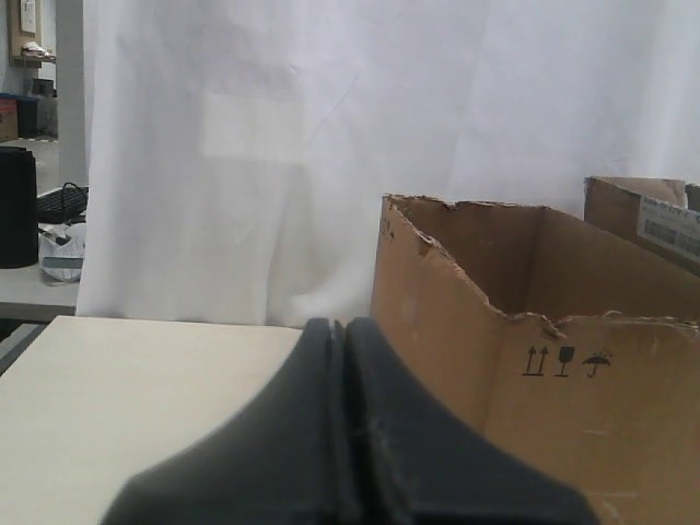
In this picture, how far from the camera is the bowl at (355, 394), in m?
No bowl in this image
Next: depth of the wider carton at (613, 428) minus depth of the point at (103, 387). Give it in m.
Roughly -0.210 m
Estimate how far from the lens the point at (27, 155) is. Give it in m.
Roughly 0.811 m
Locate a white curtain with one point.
(286, 143)
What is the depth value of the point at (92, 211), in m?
Roughly 0.631 m
